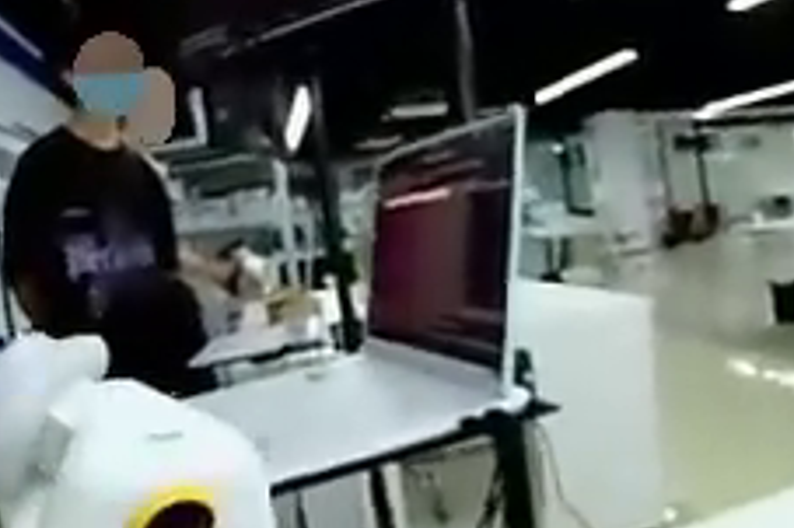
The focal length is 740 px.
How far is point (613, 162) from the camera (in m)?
5.495
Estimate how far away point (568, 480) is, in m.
2.061
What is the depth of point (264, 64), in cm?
76.7
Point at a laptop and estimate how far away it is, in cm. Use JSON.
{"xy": [438, 354], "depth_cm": 72.8}
